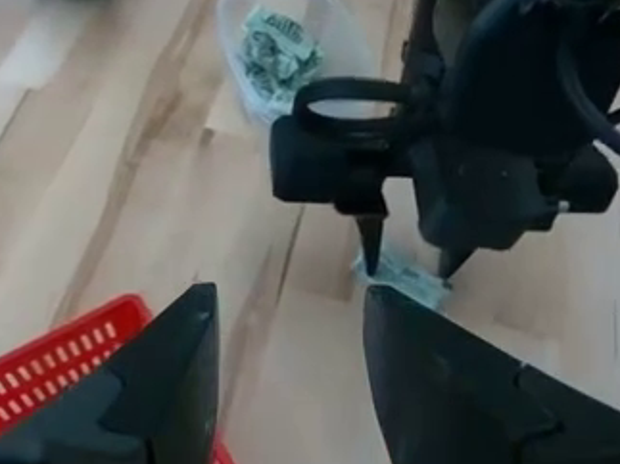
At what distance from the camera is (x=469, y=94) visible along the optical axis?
0.747 feet

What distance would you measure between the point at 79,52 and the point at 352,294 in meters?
0.294

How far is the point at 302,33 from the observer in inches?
19.48

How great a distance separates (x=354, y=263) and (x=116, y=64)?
0.250 meters

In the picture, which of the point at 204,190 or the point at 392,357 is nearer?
the point at 392,357

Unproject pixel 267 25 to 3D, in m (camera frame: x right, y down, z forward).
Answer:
(-0.034, -0.164, 0.487)

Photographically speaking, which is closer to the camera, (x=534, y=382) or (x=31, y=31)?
(x=534, y=382)

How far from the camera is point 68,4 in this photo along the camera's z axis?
1.674 ft

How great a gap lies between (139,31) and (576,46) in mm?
384

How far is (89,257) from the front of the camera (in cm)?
39.5

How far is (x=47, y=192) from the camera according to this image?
0.415 meters

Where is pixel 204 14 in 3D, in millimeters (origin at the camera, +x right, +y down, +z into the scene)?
(-91, -188, 522)

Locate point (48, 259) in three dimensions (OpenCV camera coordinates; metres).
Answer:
(-0.171, 0.018, 0.390)

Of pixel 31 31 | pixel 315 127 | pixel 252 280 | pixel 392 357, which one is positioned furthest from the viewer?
pixel 31 31

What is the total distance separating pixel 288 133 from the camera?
33.2cm

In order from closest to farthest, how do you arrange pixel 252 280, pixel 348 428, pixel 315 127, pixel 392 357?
pixel 392 357, pixel 315 127, pixel 348 428, pixel 252 280

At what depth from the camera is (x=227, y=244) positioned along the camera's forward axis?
41.3 cm

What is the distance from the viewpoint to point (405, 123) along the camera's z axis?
1.027 ft

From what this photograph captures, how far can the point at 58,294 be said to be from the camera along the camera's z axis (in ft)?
1.247

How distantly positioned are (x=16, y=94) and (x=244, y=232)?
0.214m

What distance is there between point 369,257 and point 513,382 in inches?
12.41

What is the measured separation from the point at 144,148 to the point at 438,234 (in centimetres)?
24.5

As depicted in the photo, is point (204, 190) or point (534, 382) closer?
point (534, 382)
